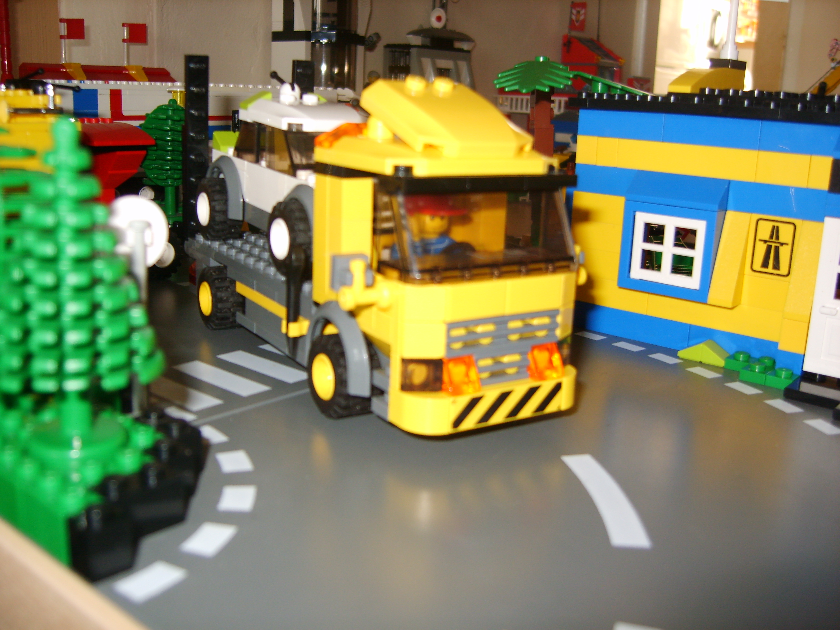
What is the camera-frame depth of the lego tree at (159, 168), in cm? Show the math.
Opposite edges: (174, 99), (169, 221)
Real size across the line of sight ≈ 5.8 cm
Apparent size = √((174 - 169)² + (221 - 99)²) = 122 px
Focal length ≈ 850 px
Distance from the camera = focal length × real size / apparent size = 850 × 5.8 / 122 = 40.4 cm
